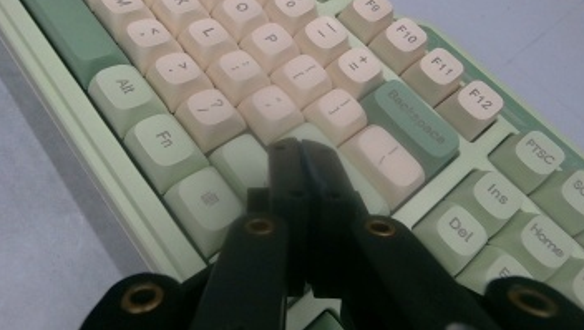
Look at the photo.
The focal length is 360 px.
Q: Along the viewing direction, how far away is point (x=360, y=70) in millimeters?
A: 135 mm, roughly.
Q: what is distance between point (x=75, y=312) and point (x=438, y=219)
Use millimeters.
A: Around 114 mm.
Q: How far is point (x=475, y=110) away from point (x=535, y=246) in millimeters?
A: Estimated: 50 mm.
Q: distance camera point (x=246, y=184)
Use millimeters.
A: The depth is 105 mm.
